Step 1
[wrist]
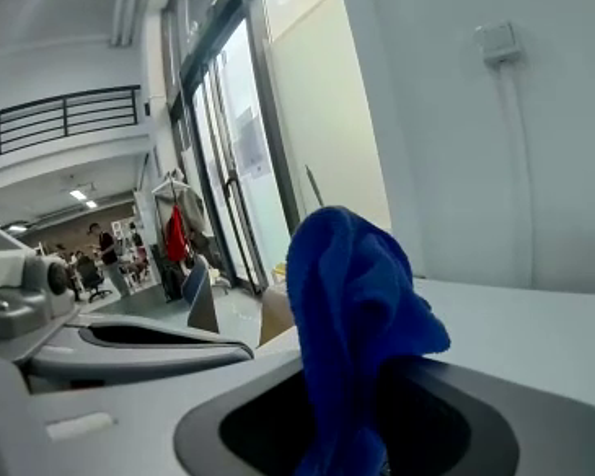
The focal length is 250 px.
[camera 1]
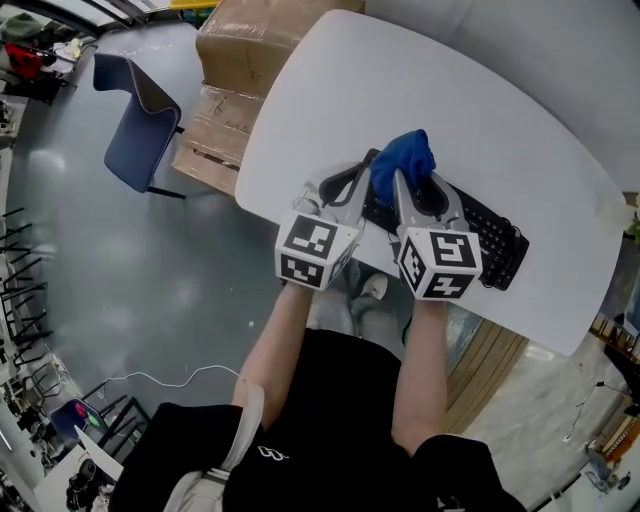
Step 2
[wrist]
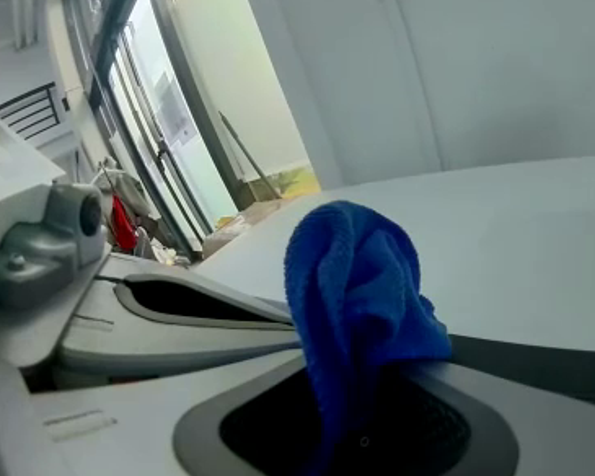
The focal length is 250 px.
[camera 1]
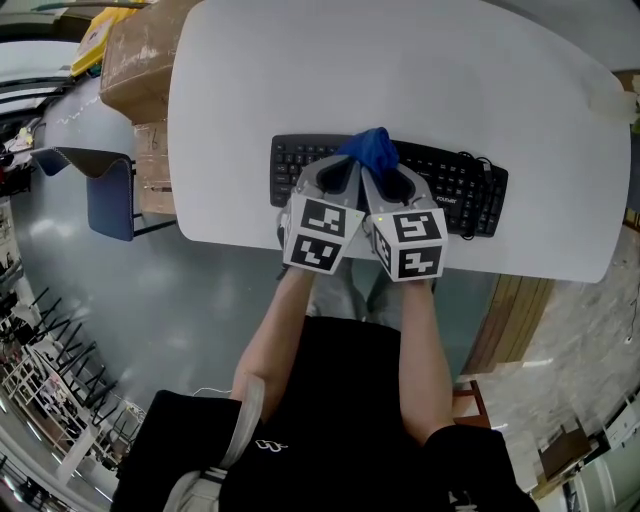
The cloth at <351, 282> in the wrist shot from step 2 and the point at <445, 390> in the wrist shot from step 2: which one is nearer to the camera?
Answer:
The closer one is the point at <445, 390> in the wrist shot from step 2.
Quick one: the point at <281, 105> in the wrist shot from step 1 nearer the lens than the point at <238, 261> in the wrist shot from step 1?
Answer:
Yes
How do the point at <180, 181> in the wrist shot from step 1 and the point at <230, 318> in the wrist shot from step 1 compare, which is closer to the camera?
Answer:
The nearer one is the point at <230, 318> in the wrist shot from step 1.
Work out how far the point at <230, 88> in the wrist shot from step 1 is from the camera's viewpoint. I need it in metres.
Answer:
Roughly 1.85 metres from the viewpoint.
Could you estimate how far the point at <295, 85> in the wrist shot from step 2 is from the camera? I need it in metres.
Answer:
Roughly 0.61 metres from the viewpoint.
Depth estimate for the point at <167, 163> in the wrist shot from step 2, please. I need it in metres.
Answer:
Looks like 2.02 metres.
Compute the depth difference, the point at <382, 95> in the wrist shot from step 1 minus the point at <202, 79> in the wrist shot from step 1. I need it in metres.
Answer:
Approximately -1.67 metres.
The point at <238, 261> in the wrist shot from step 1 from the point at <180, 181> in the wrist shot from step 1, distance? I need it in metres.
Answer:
Straight line: 1.17 metres.
